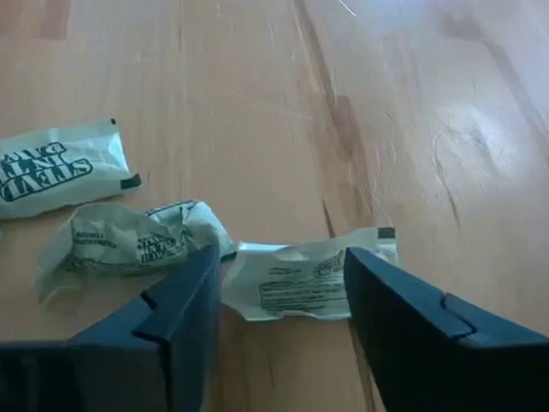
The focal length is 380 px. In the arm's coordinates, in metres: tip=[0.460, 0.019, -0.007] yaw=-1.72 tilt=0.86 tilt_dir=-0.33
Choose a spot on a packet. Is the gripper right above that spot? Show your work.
Packet: at (12, 177)
Going straight down, the gripper lands at: (290, 269)
Offset right in the picture ≈ -0.076 m
Offset up in the picture ≈ 0.017 m
Picture right, in the arm's axes = (cos(yaw), sin(yaw)) = (cos(-1.72), sin(-1.72)) = (-0.149, -0.989)
Picture up, in the arm's axes = (-sin(yaw), cos(yaw)) = (0.989, -0.149)
Move = offset right × picture right + offset up × picture up = -0.076 × (-0.149, -0.989) + 0.017 × (0.989, -0.149) = (0.028, 0.073) m
Target = tip + move = (0.460, 0.019) + (0.028, 0.073) = (0.488, 0.092) m
Distance to move = √(0.028² + 0.073²) = 0.078 m
Lined up (within 0.02 m)? 0.078 ≥ 0.02, so no
